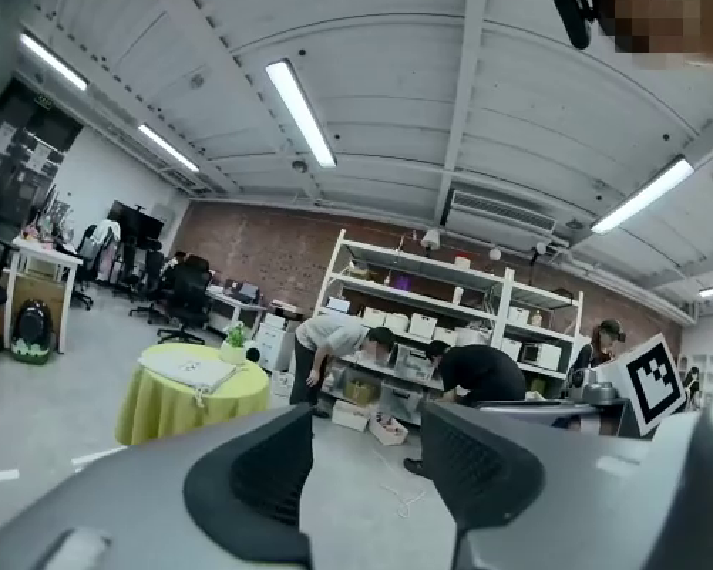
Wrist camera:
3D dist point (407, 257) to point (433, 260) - 0.3 m.
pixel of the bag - (191, 368)
